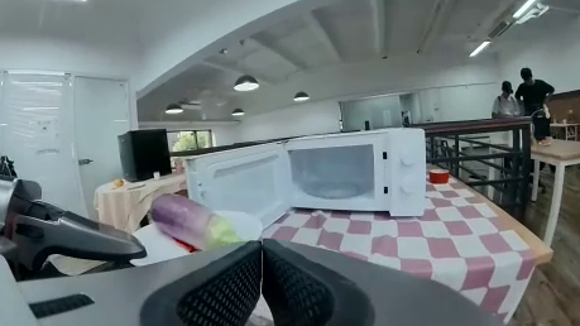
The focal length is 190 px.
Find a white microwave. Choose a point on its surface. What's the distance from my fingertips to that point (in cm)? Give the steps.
Where the fingertips would meet: pixel (253, 235), depth ≈ 10.7 cm
White microwave: pixel (365, 169), depth ≈ 56.6 cm
Ahead = object depth - fingertip depth = 56.6 - 10.7 = 45.9 cm
Right of the fingertips ≈ 32.9 cm
Down from the fingertips ≈ 2.4 cm
Distance = √(ahead² + right² + down²) = √(45.9² + 32.9² + 2.4²) = 56.5 cm
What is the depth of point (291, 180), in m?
0.67
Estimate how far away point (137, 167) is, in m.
1.54
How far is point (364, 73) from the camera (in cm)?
505.4
